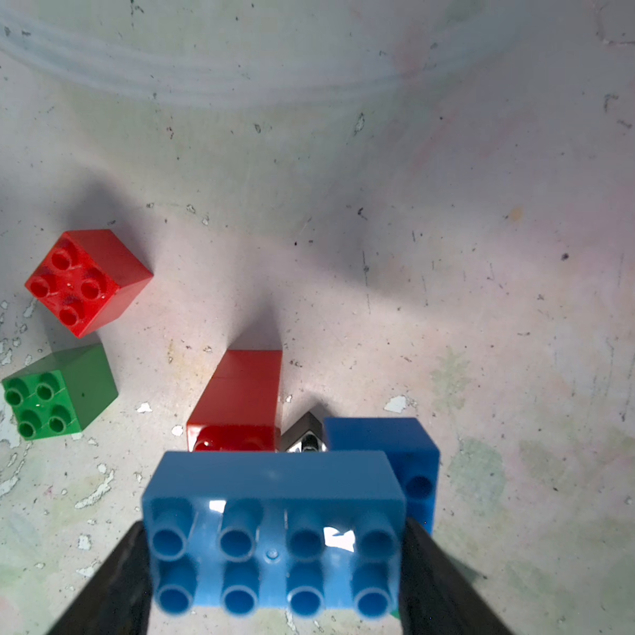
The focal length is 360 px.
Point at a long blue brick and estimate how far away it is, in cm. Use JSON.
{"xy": [252, 519], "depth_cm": 7.7}
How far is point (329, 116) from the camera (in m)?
0.173
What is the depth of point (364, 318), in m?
0.194
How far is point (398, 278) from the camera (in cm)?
18.7
